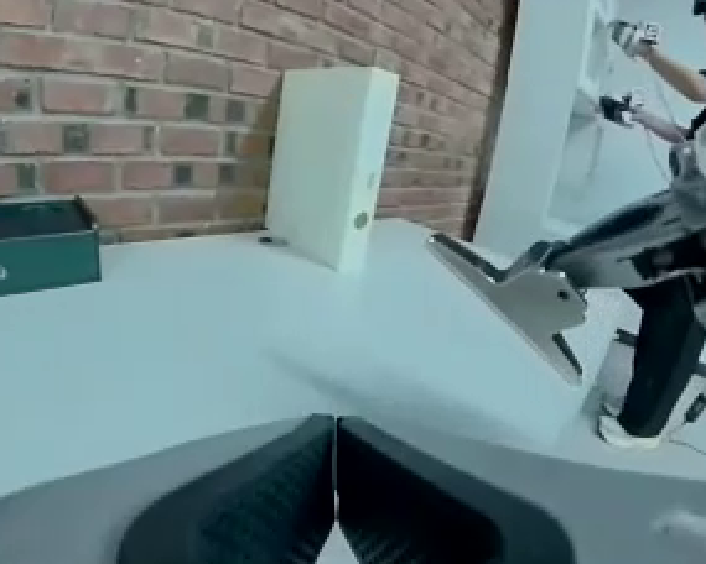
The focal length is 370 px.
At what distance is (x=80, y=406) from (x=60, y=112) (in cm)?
42.1

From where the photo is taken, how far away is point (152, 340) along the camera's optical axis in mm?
352

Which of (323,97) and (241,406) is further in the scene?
(323,97)

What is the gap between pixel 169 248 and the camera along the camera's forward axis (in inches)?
22.29

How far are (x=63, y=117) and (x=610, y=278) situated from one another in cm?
65.6

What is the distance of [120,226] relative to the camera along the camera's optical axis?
545 millimetres

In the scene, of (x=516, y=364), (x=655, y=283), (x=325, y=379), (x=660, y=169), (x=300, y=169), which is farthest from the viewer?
(x=660, y=169)

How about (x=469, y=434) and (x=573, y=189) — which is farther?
(x=573, y=189)

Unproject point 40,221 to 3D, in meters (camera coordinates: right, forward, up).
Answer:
(-0.395, 0.383, 0.068)

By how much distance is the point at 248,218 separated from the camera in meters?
0.73

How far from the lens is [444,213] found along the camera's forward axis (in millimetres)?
1340

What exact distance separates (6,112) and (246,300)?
0.42 metres

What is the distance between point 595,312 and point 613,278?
478mm

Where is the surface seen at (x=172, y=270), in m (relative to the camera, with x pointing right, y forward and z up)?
(-0.257, 0.501, 0.012)

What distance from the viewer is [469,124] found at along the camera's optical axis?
1243mm

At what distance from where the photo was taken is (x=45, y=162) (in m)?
0.42

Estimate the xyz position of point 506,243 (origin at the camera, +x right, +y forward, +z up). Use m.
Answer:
(0.588, 1.378, 0.139)

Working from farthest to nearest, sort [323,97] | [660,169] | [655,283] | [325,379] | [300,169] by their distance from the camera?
[660,169], [300,169], [323,97], [325,379], [655,283]

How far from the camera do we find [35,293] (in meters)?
0.36

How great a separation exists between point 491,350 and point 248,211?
0.52 meters

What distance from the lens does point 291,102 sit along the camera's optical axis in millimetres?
636

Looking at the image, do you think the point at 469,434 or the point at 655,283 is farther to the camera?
the point at 469,434

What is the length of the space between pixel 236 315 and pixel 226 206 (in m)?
0.33
